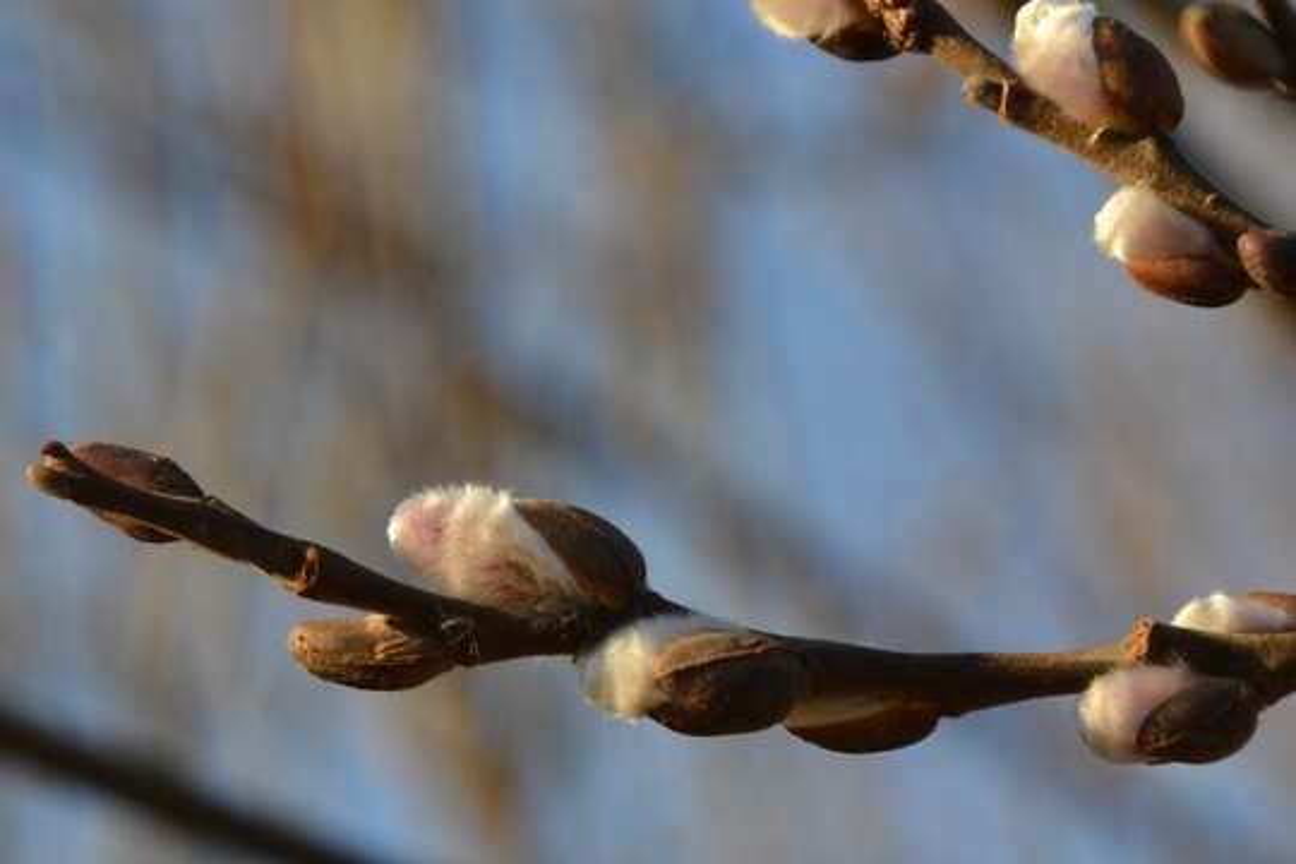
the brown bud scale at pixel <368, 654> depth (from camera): 0.171 meters.
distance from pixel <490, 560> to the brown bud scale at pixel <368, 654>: 0.008 meters.
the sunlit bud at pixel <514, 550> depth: 0.173 meters.
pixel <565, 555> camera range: 0.172 meters.
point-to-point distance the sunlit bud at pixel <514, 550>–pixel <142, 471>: 0.019 meters.
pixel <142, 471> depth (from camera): 0.167 meters.
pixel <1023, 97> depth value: 0.189 meters.
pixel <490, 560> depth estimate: 0.174 meters.
